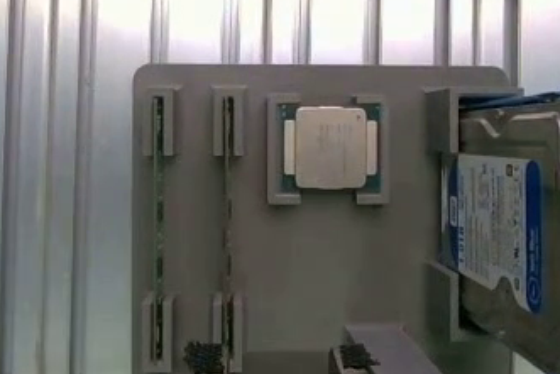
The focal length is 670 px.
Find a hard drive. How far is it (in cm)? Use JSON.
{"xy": [547, 244], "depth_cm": 24.4}
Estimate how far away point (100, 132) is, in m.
0.368
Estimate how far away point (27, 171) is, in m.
0.368
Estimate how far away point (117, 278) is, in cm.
36.4
